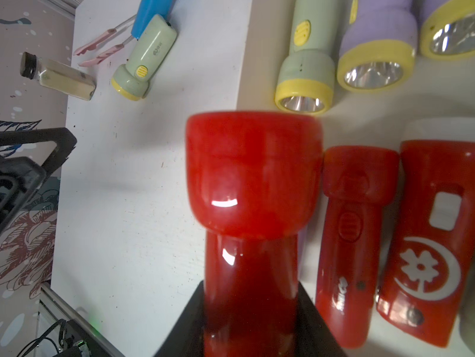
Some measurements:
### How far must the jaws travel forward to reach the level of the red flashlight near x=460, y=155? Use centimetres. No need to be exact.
3 centimetres.

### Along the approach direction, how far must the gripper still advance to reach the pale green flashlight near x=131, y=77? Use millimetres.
Roughly 265 millimetres.

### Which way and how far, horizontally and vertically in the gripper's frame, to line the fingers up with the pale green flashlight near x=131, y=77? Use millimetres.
Move 179 millimetres left and 78 millimetres up.

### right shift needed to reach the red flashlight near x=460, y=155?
yes

